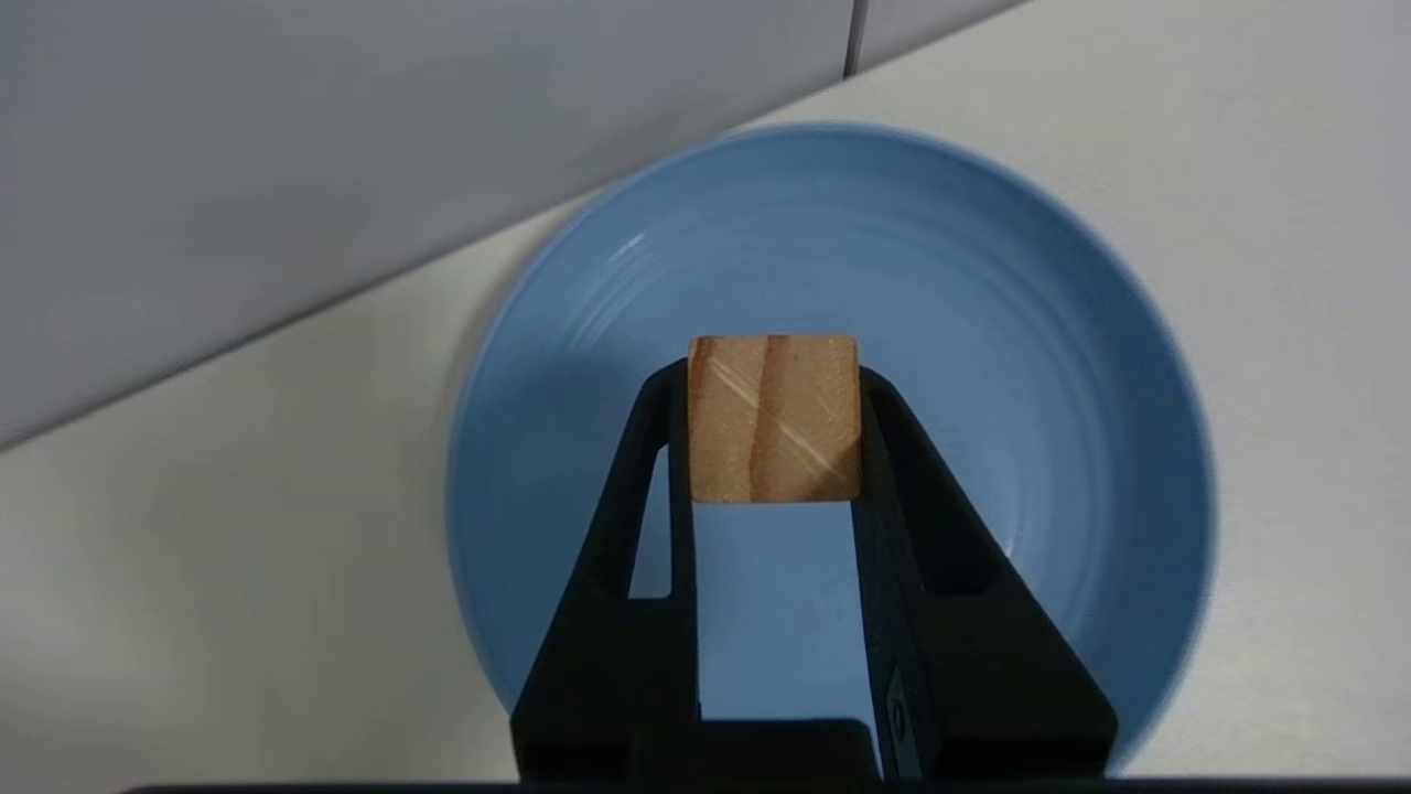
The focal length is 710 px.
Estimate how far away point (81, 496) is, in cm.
24.1
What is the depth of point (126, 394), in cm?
24.5
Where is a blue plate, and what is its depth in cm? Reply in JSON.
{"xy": [1047, 363], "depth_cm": 20.2}
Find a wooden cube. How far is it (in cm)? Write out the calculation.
Pixel: (775, 419)
Edges: (688, 419), (861, 419)
Apparent size = 861 - 688 = 173 px
Physical size ~ 2.7 cm
Depth = focal length * physical size / apparent size = 710 * 2.7 / 173 = 11.1 cm
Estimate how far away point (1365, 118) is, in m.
0.214
